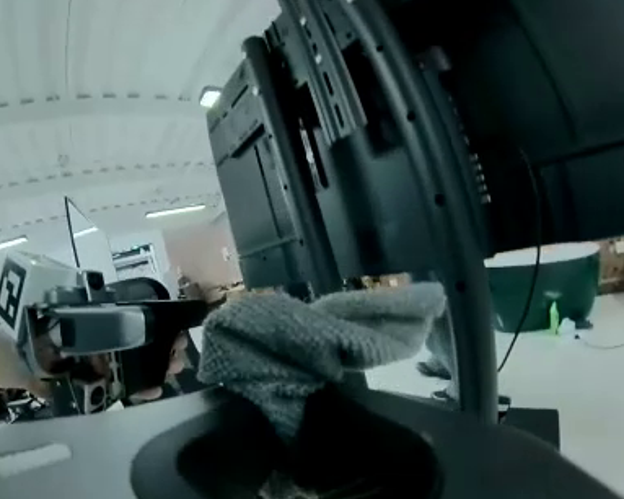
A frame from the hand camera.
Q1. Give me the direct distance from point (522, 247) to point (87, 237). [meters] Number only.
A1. 1.93

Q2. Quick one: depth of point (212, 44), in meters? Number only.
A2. 1.60

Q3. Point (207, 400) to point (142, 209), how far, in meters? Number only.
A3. 5.47

